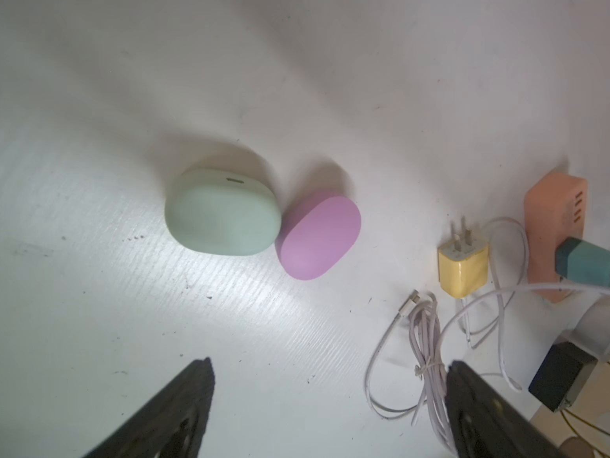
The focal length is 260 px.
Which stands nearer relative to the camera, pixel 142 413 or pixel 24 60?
pixel 142 413

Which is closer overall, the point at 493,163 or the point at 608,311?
the point at 493,163

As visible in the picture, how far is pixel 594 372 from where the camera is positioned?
1.766 feet

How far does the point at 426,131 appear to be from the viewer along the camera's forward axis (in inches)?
7.46

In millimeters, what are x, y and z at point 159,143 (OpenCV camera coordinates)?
(-73, -41, 140)

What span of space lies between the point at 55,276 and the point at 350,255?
0.571 ft

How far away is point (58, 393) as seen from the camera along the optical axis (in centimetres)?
16.9

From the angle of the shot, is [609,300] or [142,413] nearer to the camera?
[142,413]

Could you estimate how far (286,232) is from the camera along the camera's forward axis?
159mm

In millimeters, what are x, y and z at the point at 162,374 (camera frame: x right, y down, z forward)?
(-95, 91, 187)

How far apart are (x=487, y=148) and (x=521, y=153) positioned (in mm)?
51

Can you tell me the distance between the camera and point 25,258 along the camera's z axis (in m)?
0.140

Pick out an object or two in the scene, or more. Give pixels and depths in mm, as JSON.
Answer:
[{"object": "white worktop", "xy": [76, 154], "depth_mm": 132}]

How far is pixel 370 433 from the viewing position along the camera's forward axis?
1.017 feet

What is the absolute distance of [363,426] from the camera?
0.984 ft

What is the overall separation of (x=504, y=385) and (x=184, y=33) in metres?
0.586

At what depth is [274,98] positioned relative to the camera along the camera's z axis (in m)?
0.149

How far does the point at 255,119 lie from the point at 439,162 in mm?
148
